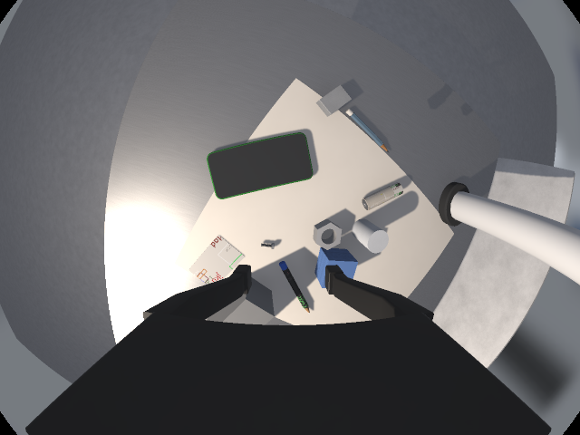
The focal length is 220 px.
Looking through the camera, the block at (334, 258) is about 308 mm away.
The estimated depth of the phone at (260, 165) from the camera is 290 mm.
The cylinder at (370, 236) is at a depth of 287 mm.
The range from the camera to the pencil at (294, 285) is 348 mm.
From the viewpoint of this photo, the battery at (382, 196) is 314 mm away.
The depth of the nut at (332, 238) is 333 mm.
